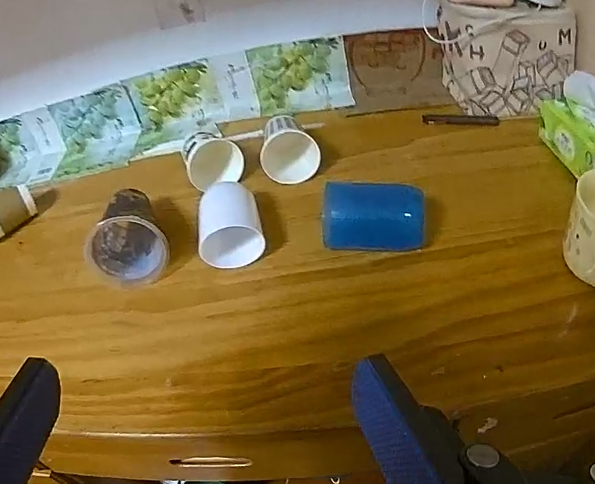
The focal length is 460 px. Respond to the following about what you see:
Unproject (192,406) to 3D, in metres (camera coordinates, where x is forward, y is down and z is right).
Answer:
(0.375, 0.143, -0.087)

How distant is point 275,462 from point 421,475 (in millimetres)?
373

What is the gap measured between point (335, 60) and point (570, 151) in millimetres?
390

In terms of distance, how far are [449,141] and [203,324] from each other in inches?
16.02

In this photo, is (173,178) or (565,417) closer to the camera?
(565,417)

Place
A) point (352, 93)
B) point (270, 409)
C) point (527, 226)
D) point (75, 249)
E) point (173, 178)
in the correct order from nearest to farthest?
1. point (270, 409)
2. point (527, 226)
3. point (75, 249)
4. point (173, 178)
5. point (352, 93)

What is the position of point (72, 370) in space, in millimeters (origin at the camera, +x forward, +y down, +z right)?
(413, 132, -222)

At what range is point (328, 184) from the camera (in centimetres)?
47.3

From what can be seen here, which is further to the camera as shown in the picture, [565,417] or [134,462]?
[134,462]

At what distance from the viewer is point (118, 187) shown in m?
0.645

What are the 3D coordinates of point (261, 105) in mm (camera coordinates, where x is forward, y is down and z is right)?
(748, -227, -55)

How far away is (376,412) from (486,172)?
0.510 meters

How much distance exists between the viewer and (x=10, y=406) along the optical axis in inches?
3.19

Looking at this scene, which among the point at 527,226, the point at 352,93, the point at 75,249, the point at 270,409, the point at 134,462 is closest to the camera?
the point at 270,409

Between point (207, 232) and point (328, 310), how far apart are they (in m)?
0.142

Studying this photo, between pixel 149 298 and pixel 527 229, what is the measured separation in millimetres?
421

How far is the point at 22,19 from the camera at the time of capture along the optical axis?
1.952 feet

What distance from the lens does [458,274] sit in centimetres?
44.0

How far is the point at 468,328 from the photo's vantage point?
394 mm

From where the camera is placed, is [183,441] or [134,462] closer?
[183,441]

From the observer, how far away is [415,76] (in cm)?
72.6

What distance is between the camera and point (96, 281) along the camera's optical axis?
1.654 feet

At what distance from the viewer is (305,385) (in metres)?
0.378
